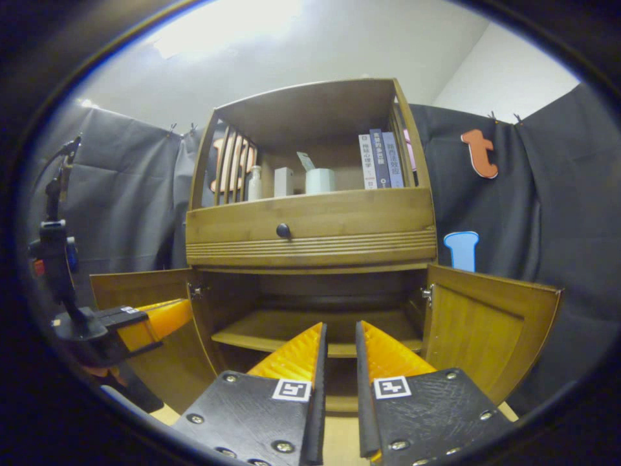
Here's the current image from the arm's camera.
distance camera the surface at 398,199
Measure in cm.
Looks like 33.2 centimeters.
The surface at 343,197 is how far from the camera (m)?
About 0.348 meters from the camera.
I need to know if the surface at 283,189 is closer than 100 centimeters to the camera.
yes
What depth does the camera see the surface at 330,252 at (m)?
Depth: 0.343 meters.
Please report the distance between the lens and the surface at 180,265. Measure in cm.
About 77.9 centimeters.
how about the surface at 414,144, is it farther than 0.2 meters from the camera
yes
